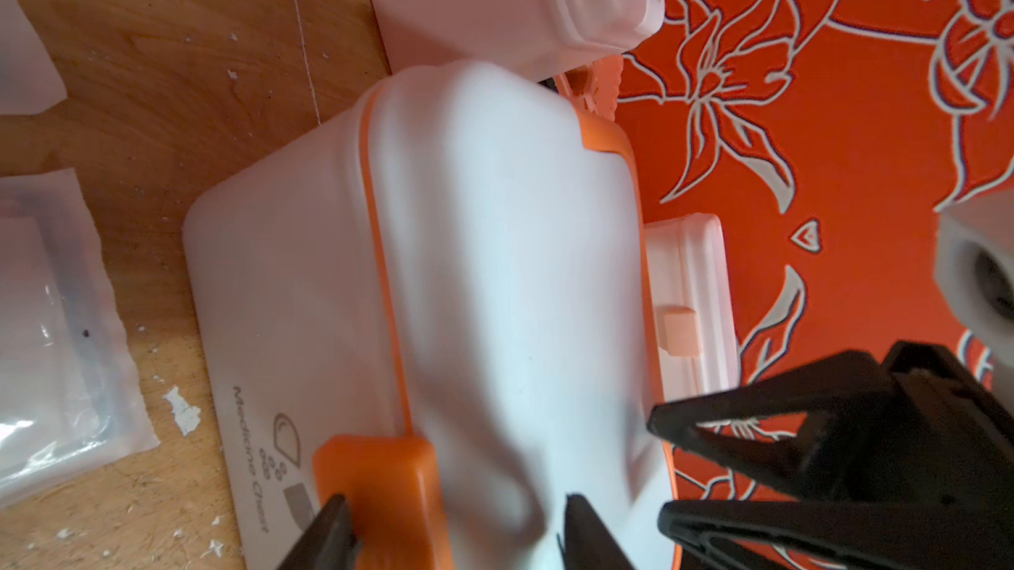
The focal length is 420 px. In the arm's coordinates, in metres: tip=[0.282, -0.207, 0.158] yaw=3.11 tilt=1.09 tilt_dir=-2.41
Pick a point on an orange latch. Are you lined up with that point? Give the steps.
Orange latch: at (381, 532)
Going straight down, the gripper lands at: (462, 515)
Offset right in the picture ≈ -0.011 m
Offset up in the picture ≈ -0.003 m
Picture right, in the arm's axes = (cos(yaw), sin(yaw)) = (cos(3.11), sin(3.11)) = (-1.000, 0.032)
Picture up, in the arm's axes = (-sin(yaw), cos(yaw)) = (-0.032, -1.000)
Move = offset right * picture right + offset up * picture up = -0.011 * (-1.000, 0.032) + (-0.003) * (-0.032, -1.000) = (0.011, 0.003) m
Goal = tip + move = (0.282, -0.207) + (0.011, 0.003) = (0.293, -0.204) m
Length of the move = sqrt(0.011^2 + 0.003^2) = 0.011 m
Lined up (within 0.02 m)? 0.011 < 0.02, so yes
